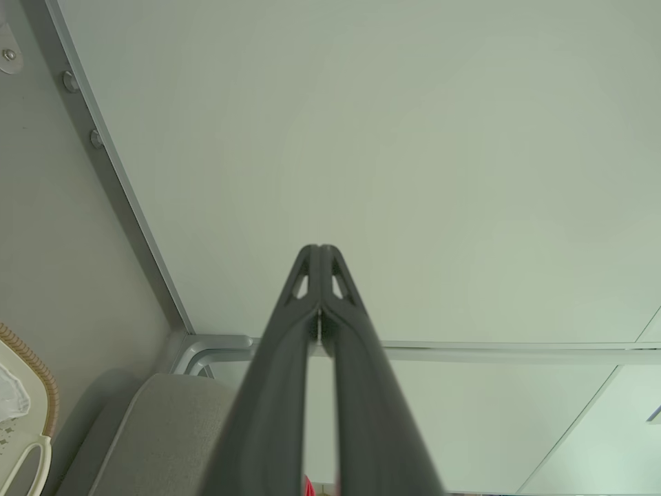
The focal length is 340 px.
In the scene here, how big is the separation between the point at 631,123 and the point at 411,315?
53.1 cm

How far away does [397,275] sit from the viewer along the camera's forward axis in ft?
2.424

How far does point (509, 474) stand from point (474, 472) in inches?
4.93

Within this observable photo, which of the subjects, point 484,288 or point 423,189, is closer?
point 423,189

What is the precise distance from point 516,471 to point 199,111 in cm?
154.8

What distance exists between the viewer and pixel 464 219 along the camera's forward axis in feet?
2.094

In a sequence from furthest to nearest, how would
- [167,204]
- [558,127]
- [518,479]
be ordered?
1. [518,479]
2. [167,204]
3. [558,127]

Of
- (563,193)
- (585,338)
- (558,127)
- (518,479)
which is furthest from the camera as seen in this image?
(518,479)

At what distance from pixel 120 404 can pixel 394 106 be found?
0.716m

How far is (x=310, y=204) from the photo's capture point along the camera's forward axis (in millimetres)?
642

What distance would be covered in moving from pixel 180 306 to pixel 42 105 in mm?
515

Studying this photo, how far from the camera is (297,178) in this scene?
60.9 centimetres

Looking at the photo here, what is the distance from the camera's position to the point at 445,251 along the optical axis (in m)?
0.691

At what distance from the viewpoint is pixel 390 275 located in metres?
0.743

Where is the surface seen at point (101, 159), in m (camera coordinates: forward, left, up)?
(0.654, 0.472, 0.183)

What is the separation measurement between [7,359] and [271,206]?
1.452 ft

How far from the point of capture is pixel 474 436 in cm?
111.0

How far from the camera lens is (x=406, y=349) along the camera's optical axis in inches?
35.01

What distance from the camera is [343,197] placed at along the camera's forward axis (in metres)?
0.629

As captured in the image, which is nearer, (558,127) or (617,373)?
(558,127)

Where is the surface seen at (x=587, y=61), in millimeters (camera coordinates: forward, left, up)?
(465, -359, 260)

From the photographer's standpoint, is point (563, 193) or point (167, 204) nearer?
point (563, 193)

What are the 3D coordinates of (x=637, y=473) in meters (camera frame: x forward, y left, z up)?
(1.174, -1.067, -0.784)
